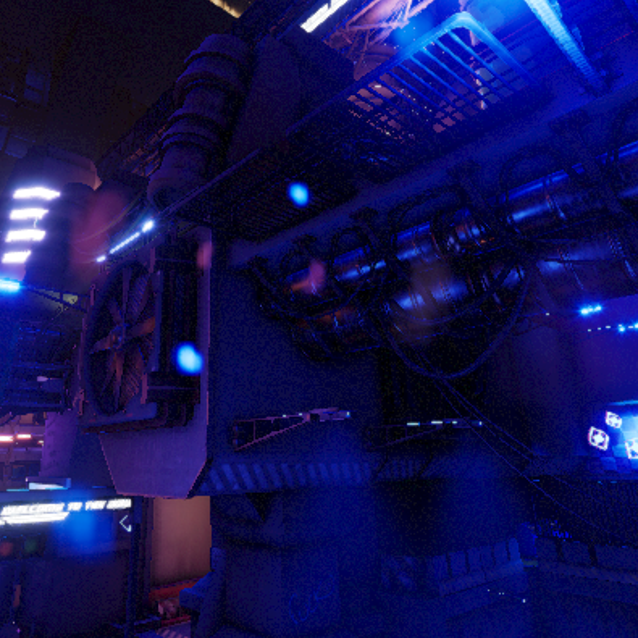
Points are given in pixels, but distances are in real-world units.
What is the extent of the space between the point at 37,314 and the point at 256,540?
19.7 metres

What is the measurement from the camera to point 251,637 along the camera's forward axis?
513 inches

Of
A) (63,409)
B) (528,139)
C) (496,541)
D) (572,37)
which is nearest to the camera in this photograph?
(572,37)

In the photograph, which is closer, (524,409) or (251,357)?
(251,357)

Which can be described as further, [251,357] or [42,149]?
[42,149]

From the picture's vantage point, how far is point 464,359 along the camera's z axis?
66.0ft

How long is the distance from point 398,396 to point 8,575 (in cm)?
2412

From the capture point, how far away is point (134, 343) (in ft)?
39.7

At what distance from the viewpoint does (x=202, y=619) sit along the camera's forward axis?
603 inches

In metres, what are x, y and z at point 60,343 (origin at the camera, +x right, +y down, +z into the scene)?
(-15.00, 1.36, 28.46)

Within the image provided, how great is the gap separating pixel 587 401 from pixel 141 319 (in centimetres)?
2144

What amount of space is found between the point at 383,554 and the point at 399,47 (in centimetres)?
4246

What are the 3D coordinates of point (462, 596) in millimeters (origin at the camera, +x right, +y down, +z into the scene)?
(3885, 7711, 16210)

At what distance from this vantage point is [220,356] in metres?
11.3

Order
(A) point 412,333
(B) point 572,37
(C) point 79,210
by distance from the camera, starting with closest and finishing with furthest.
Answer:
(B) point 572,37 → (A) point 412,333 → (C) point 79,210

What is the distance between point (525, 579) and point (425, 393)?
681 cm

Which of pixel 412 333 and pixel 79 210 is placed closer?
pixel 412 333

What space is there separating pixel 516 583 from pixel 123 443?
13.4 metres

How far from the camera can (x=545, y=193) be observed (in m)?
8.16

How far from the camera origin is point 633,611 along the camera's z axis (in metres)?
17.5

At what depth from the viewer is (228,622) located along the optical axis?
45.1 feet

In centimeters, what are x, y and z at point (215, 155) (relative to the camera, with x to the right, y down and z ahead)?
(-401, -629, 1891)

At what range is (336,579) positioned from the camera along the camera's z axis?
14.0m
